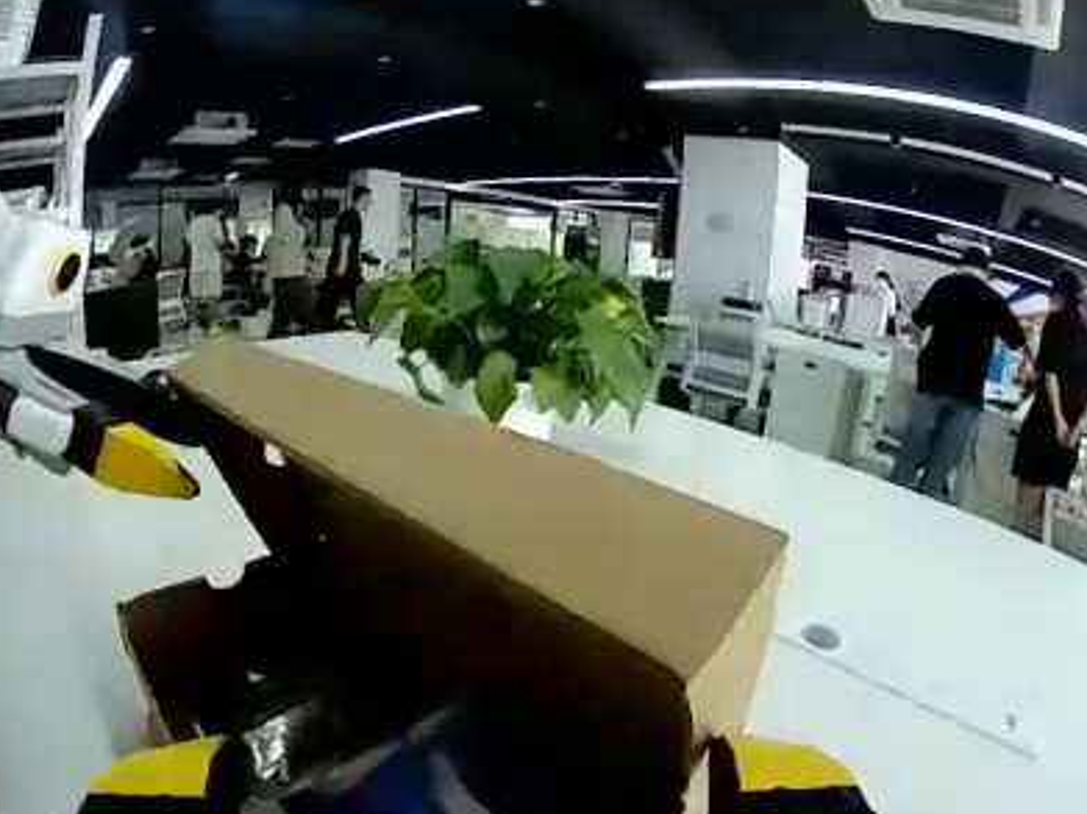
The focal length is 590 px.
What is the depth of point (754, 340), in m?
2.888
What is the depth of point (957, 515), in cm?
71.2
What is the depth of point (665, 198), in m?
5.259
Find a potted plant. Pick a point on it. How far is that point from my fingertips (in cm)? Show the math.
Where the fingertips would meet: at (516, 728), depth ≈ 12.8 cm
Potted plant: at (524, 320), depth ≈ 64.2 cm
Forward = object depth − fingertip depth = 64.2 − 12.8 = 51.4 cm
Right of the fingertips ≈ 5.3 cm
Down from the fingertips ≈ -24.7 cm
Distance = √(forward² + right² + down²) = √(51.4² + 5.3² + (-24.7)²) = 57.3 cm
